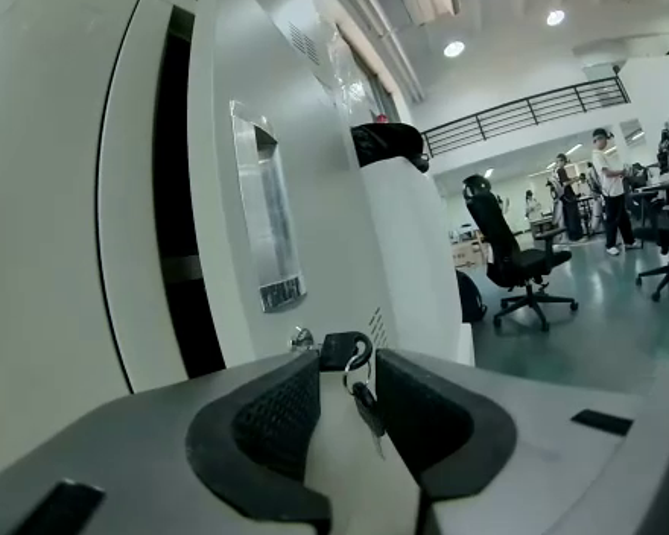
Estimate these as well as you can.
[request] the depth at pixel (351, 41)?
[1] 3.26 m
[2] 6.99 m
[reply] [1] 3.26 m
[request] How far is pixel (435, 119) to pixel (149, 221)?
[1] 24.21 m
[2] 13.51 m
[3] 7.53 m
[reply] [3] 7.53 m
[request] Is pixel (313, 40) less than 0.2 m away from where the picture was taken?
[1] Yes
[2] No
[reply] [2] No
[request] Pixel (526, 111) is how far from the camera?
[1] 4.29 m
[2] 1.14 m
[3] 2.21 m
[4] 0.58 m
[reply] [1] 4.29 m
[request] Of pixel (149, 221) and pixel (459, 78), which is a longer way from the camera?
[1] pixel (459, 78)
[2] pixel (149, 221)
[reply] [1] pixel (459, 78)
